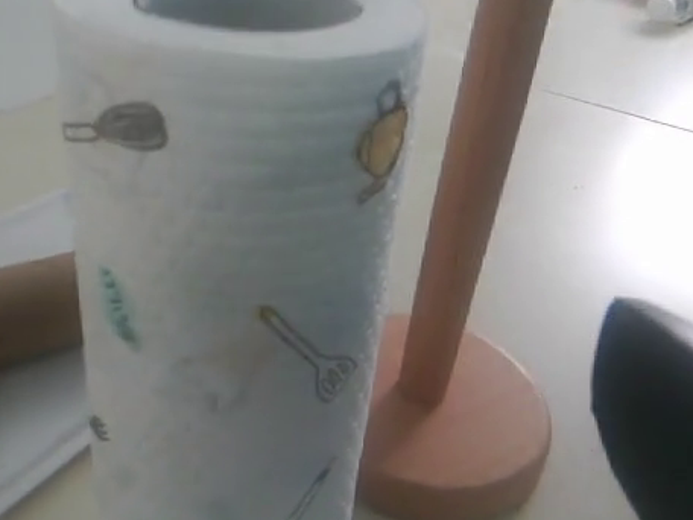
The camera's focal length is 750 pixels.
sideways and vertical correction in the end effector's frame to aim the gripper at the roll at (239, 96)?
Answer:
You'd move 0.012 m left and 0.040 m up.
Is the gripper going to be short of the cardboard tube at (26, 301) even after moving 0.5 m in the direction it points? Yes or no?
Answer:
No.
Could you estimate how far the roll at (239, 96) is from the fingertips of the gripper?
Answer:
I estimate 0.053 m.
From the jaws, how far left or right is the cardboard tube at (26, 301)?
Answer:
Maybe 0.135 m left.
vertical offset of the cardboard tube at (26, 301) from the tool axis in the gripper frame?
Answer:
Shift 0.111 m down.
